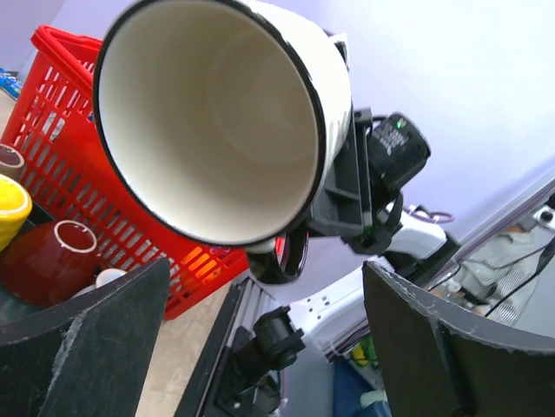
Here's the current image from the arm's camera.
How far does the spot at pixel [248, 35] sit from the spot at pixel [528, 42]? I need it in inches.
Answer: 30.7 inches
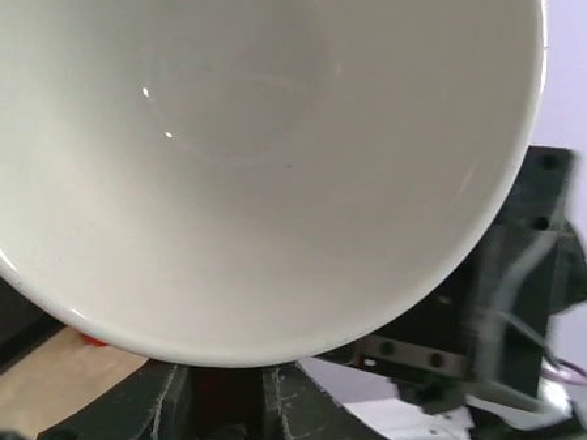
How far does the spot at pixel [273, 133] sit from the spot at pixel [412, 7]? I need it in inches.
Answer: 1.8 inches
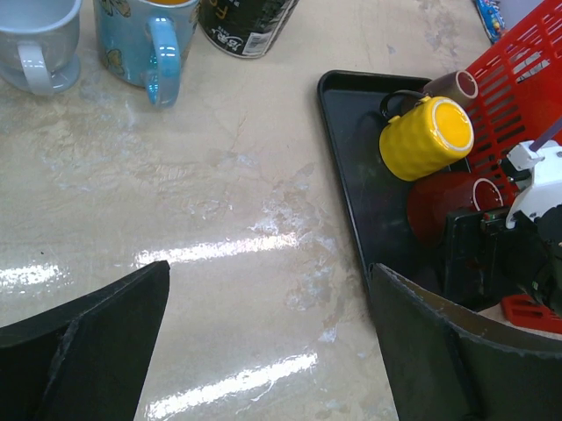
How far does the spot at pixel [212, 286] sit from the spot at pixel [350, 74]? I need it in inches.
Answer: 12.5 inches
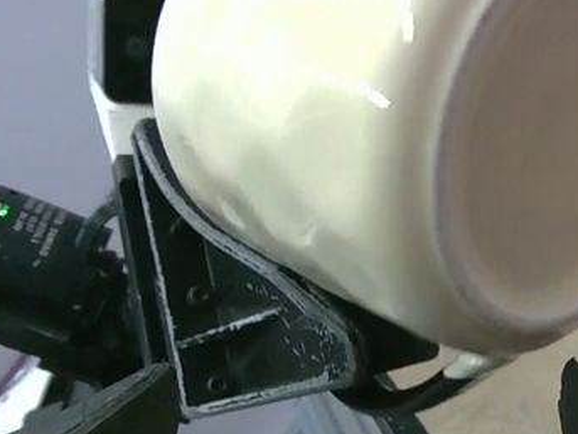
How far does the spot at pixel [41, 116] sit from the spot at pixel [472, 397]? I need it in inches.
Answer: 18.4 inches
